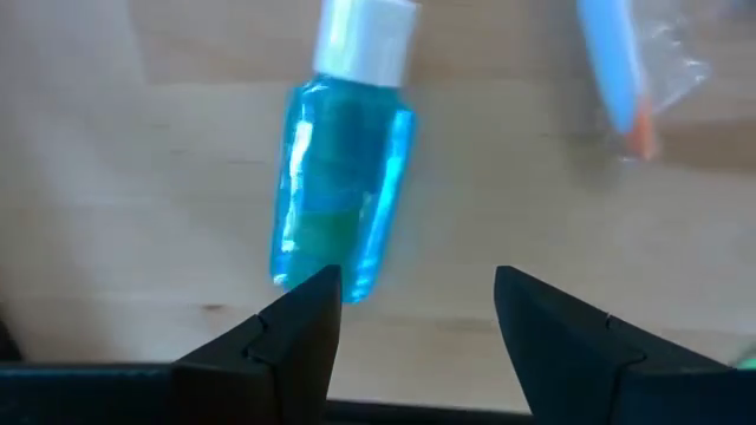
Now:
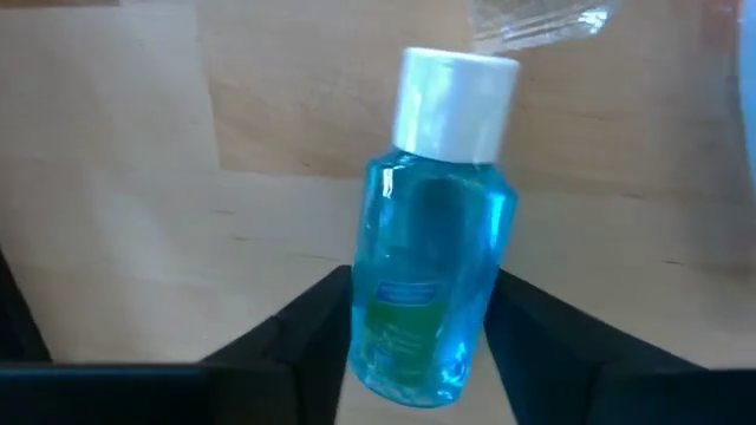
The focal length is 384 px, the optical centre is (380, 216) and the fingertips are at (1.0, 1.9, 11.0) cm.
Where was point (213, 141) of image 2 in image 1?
[137, 54]
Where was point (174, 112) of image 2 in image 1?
[98, 29]
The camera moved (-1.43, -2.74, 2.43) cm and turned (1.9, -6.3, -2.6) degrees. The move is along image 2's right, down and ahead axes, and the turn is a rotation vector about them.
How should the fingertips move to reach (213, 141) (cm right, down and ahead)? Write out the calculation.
In image 1: (137, 54)
Lens distortion: small
With the camera's turn undone = (137, 54) rotated by (-1.9, 6.3, 2.6) degrees = (202, 69)
Parallax in y = 69 - 141 = -72 px
Pixels from centre = 69 - 216 = -147 px
Depth = (focal length × move down - pixels from centre × move ahead) / parallax = (384 × (-2.74) - (-147) × 2.43) / (-72) = (-1052.16 - (-357.21)) / (-72) = -694.95 / (-72) = 9.7 cm
Right of the camera = (x - centre x) × depth / focal length = (213 - 380) × 9.7 / 384 = -4.2 cm
Down from the camera = (y - centre y) × depth / focal length = (141 - 216) × 9.7 / 384 = -1.9 cm
From the fingertips = (right, down, depth) - fingertips = (-4.2, -1.9, 9.7) - (1.0, 1.9, 11.0) = (-5.2, -3.8, -1.3) cm
Would the fingertips close on that exact spot? no
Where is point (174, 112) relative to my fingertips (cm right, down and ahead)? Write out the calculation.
In image 1: (98, 29)
Lens distortion: small
With the camera's turn undone = (98, 29) rotated by (-1.9, 6.3, 2.6) degrees = (169, 46)
Parallax in y = 46 - 112 = -66 px
Pixels from centre = 46 - 216 = -170 px
Depth = (focal length × move down - pixels from centre × move ahead) / parallax = (384 × (-2.74) - (-170) × 2.43) / (-66) = (-1052.16 - (-413.1)) / (-66) = -639.06 / (-66) = 9.7 cm
Right of the camera = (x - centre x) × depth / focal length = (174 - 380) × 9.7 / 384 = -5.2 cm
Down from the camera = (y - centre y) × depth / focal length = (112 - 216) × 9.7 / 384 = -2.6 cm
From the fingertips = (right, down, depth) - fingertips = (-5.2, -2.6, 9.7) - (1.0, 1.9, 11.0) = (-6.2, -4.5, -1.3) cm
Would the fingertips close on that exact spot? no
